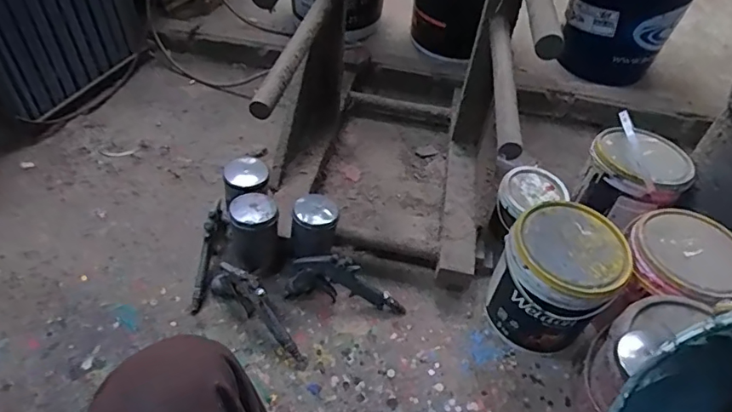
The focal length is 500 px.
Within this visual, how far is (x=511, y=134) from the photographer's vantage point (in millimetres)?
660

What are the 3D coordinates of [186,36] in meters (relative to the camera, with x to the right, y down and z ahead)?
(-0.510, -0.484, 1.410)

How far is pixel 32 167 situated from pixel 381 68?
854 millimetres

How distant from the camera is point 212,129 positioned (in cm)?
120.0

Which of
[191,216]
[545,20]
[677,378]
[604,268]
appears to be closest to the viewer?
[677,378]

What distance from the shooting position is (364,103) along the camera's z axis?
1257 millimetres

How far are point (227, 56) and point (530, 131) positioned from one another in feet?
2.81

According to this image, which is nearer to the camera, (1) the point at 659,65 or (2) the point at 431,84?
(2) the point at 431,84

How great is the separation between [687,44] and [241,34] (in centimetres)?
142.3

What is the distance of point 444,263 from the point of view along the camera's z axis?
2.889 feet

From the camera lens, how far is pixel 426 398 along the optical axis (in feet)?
2.60

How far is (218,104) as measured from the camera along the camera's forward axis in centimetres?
127.0

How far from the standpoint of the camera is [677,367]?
27.5 centimetres

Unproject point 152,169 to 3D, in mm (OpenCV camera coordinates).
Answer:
(-465, -79, 1081)

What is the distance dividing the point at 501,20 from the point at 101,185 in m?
0.86

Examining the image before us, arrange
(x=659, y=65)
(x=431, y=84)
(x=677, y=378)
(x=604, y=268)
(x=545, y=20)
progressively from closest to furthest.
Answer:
(x=677, y=378) → (x=545, y=20) → (x=604, y=268) → (x=431, y=84) → (x=659, y=65)

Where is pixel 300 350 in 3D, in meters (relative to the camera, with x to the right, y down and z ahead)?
(-0.110, 0.241, 0.826)

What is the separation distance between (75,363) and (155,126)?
615 mm

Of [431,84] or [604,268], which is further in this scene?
[431,84]

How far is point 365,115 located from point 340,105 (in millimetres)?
79

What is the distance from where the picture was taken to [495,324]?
89.0cm

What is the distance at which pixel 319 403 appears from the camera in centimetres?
77.8

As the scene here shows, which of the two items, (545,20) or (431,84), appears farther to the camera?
(431,84)
